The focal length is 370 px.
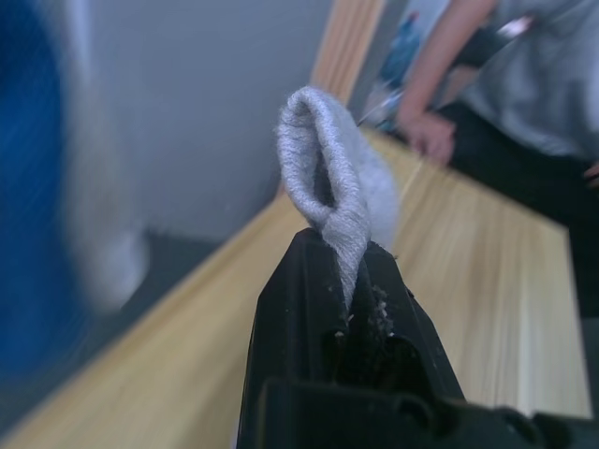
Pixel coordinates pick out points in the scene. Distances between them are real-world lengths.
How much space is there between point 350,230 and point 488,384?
8.42 inches

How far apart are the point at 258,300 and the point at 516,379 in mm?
235

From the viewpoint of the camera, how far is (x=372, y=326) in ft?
0.211

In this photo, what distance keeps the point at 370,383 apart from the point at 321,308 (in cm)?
1.6

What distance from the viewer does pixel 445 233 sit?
0.345m

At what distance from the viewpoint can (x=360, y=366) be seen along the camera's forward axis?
0.065m

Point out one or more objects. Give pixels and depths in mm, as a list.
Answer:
- grey sock (342, 182): 79 mm

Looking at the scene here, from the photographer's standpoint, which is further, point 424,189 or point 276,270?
point 424,189

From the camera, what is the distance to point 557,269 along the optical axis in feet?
1.024

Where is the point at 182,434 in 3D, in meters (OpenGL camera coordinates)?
(-0.060, -0.111, -0.193)

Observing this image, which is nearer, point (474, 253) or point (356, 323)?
point (356, 323)

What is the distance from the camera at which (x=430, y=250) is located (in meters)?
0.326

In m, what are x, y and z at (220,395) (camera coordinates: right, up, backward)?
(-0.044, -0.098, -0.210)

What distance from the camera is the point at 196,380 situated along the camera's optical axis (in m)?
0.216

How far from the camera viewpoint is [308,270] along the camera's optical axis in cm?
6.8

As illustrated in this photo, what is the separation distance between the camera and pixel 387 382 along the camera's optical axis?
63mm

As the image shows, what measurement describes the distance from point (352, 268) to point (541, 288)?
0.294 meters

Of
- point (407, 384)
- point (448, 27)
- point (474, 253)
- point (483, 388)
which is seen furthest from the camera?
point (448, 27)
